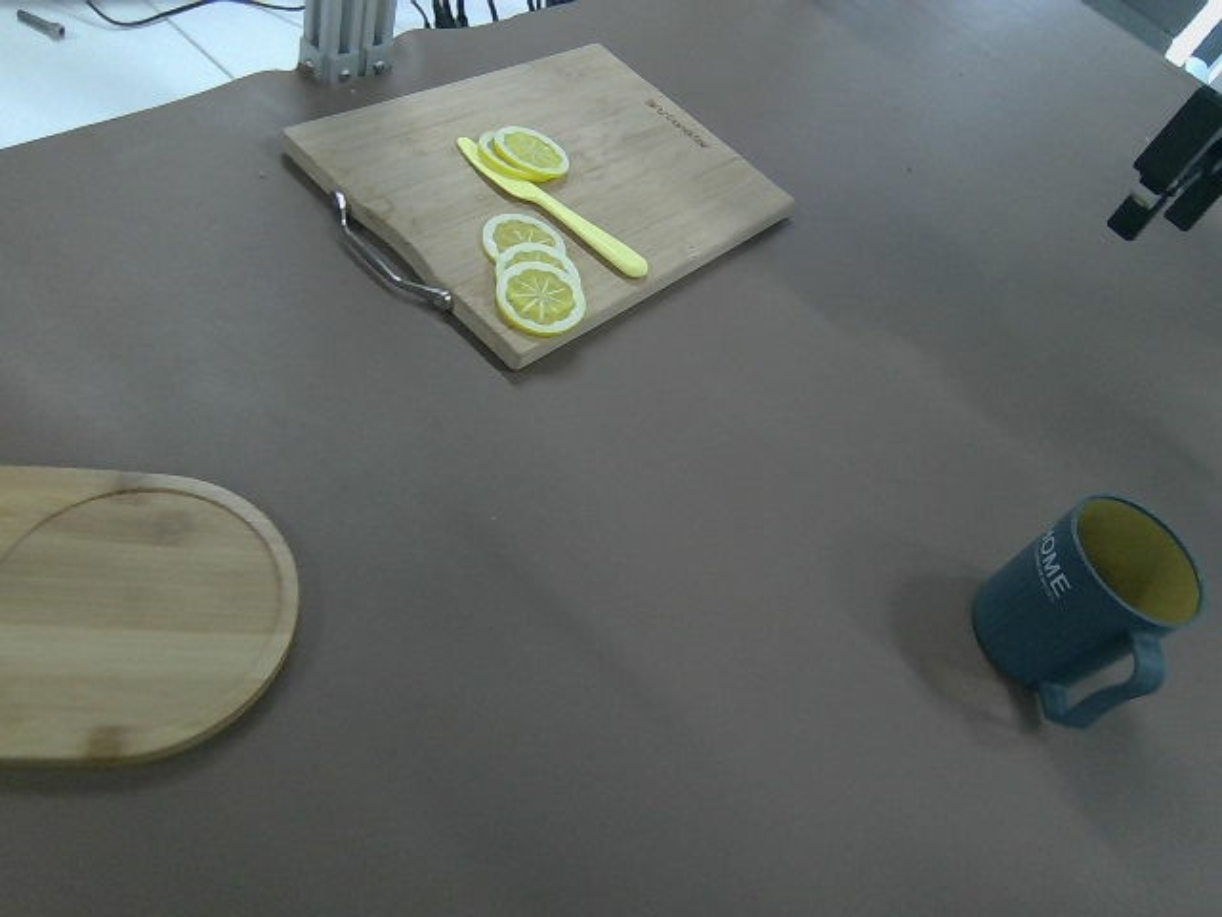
i need the depth for the cup near (1100, 602)
[centimeters] Format: JSON
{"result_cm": 45.3}
What's the cup near (1100, 602)'s width in centimeters? Format: JSON
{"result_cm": 11.9}
